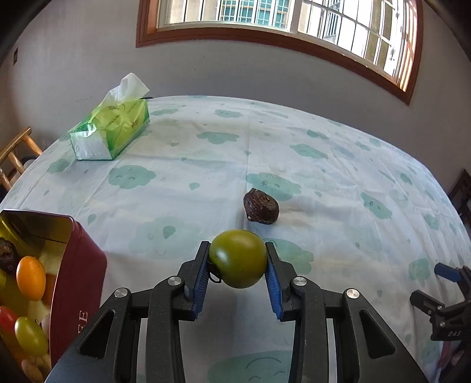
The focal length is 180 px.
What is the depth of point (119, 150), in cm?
22.6
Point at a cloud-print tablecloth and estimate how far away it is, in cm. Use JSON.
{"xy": [338, 176], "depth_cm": 24.5}
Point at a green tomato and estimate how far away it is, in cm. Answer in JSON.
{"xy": [237, 258], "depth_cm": 9.6}
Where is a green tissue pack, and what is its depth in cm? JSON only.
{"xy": [115, 129], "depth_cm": 20.0}
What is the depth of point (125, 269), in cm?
11.9
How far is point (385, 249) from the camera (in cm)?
15.6
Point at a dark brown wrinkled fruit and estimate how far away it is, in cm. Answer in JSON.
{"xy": [262, 206], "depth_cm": 15.3}
